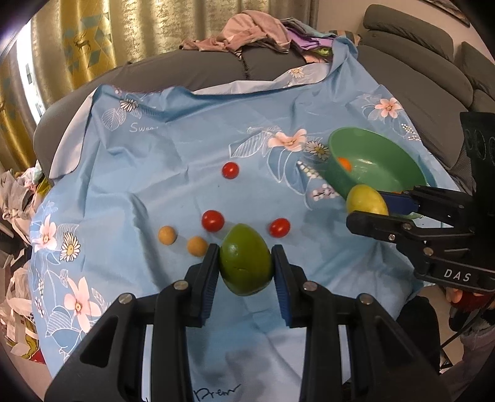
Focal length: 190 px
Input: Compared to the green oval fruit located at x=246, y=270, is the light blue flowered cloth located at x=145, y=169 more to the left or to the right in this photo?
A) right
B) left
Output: B
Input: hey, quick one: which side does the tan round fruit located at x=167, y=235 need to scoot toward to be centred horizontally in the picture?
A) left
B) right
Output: B
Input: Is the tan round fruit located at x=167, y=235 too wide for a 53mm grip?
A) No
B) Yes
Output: A
